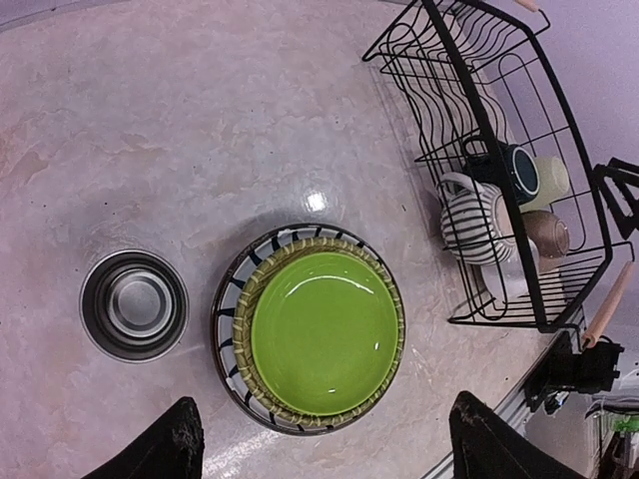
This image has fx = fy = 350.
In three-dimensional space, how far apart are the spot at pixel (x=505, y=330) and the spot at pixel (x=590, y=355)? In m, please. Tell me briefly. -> approx 0.182 meters
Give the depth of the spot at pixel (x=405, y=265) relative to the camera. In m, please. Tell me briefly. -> Close to 0.425 meters.
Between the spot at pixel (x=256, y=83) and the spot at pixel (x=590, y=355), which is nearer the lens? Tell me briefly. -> Going with the spot at pixel (x=256, y=83).
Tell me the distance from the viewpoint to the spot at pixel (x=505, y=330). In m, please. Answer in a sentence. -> It's roughly 0.503 meters from the lens.
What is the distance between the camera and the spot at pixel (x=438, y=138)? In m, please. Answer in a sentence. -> Its depth is about 0.502 meters.
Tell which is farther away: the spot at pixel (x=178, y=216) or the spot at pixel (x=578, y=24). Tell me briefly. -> Farther: the spot at pixel (x=578, y=24)
